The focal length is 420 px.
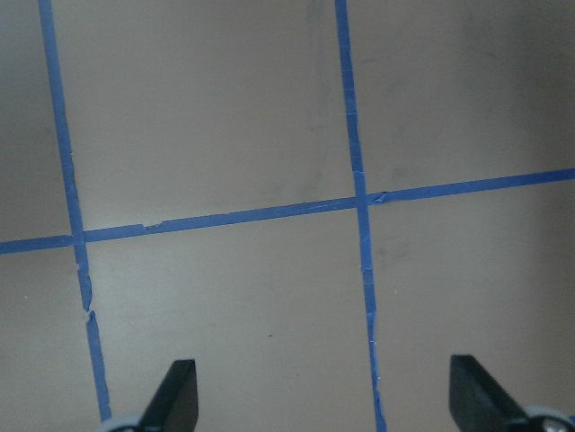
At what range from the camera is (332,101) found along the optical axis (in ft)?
1.18

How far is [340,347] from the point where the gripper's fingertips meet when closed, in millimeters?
230

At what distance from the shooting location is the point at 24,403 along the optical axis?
360 millimetres

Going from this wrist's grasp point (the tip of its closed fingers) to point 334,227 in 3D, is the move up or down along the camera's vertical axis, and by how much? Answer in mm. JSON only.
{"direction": "up", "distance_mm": 49}

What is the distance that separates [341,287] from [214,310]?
0.12 meters

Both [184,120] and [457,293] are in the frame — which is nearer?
[184,120]

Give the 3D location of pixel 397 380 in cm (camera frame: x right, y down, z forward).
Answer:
(10.1, 15.1, 38.7)

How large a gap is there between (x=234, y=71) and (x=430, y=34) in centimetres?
17.4

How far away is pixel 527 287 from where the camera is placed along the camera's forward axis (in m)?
0.39

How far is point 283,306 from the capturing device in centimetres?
37.2

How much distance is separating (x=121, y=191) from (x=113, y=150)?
3.4cm

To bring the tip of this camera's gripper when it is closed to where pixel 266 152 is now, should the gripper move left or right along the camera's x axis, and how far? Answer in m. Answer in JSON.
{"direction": "left", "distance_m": 0.031}

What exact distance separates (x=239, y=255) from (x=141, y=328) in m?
0.11

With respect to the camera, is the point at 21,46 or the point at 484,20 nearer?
the point at 21,46

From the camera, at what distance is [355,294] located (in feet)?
1.24

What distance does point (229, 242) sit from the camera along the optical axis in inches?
14.32

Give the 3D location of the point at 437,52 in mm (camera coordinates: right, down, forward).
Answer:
(130, -144, 364)

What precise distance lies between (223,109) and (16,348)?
0.27 m

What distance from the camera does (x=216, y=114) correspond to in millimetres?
354

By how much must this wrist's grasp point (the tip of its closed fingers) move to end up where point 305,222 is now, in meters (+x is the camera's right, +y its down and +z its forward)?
(0.002, -0.053, 0.207)

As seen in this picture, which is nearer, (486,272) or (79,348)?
(79,348)

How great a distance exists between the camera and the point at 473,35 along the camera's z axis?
1.197 feet

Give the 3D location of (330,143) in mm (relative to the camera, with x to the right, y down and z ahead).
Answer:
(36, -64, 363)

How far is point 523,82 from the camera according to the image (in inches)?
14.64

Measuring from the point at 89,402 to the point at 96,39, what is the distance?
0.31 meters
